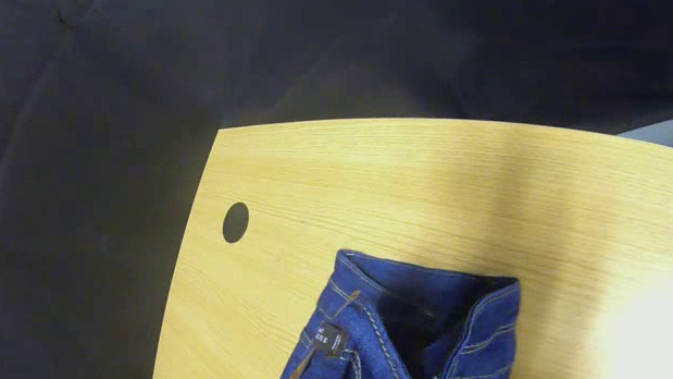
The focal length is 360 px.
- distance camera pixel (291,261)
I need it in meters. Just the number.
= 0.328
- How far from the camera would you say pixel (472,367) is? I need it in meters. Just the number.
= 0.146
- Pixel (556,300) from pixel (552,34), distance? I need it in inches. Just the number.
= 25.2
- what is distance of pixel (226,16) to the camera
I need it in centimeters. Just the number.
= 42.4
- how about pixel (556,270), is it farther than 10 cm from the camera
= yes
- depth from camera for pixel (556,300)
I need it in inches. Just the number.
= 6.8
